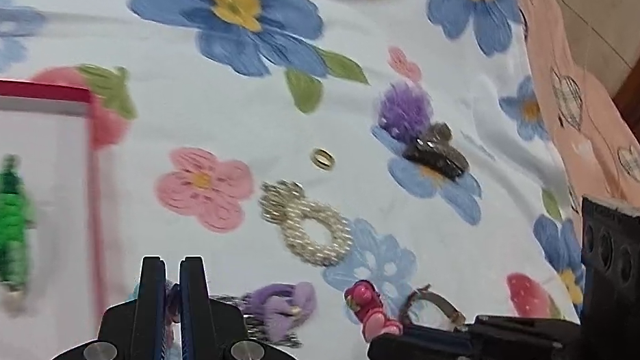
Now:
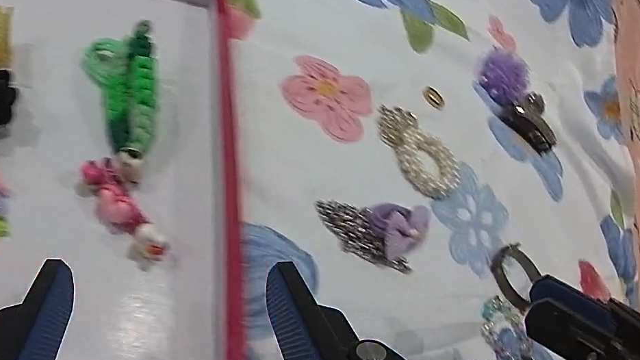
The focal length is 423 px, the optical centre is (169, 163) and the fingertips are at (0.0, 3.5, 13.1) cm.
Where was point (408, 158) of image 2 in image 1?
[292, 233]
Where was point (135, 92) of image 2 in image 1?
[5, 229]
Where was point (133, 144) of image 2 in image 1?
[11, 277]
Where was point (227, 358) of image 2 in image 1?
out of view
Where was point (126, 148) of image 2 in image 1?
[6, 282]
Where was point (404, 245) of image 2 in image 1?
[288, 324]
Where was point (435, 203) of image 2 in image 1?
[328, 270]
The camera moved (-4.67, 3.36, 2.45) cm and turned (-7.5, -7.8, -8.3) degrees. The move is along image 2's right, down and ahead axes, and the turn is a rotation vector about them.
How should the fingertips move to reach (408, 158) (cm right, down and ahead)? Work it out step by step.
In image 1: (292, 233)
Lens distortion: too large to triangulate
Estimated depth: about 27.9 cm
Right of the camera: about 17.8 cm
Down from the camera: about -0.4 cm
From the fingertips = (right, down, depth) - fingertips = (17.8, -0.4, 27.9) - (0.0, 3.5, 13.1) = (17.8, -3.9, 14.8) cm
Would the fingertips close on that exact spot? no
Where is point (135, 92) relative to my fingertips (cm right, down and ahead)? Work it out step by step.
In image 1: (5, 229)
Lens distortion: too large to triangulate
Estimated depth: about 22.0 cm
Right of the camera = (x - centre x) * depth / focal length = (135 - 169) * 22.0 / 423 = -1.8 cm
Down from the camera = (y - centre y) * depth / focal length = (92 - 163) * 22.0 / 423 = -3.7 cm
From the fingertips = (right, down, depth) - fingertips = (-1.8, -3.7, 22.0) - (0.0, 3.5, 13.1) = (-1.8, -7.2, 8.9) cm
Would the fingertips close on that exact spot? no
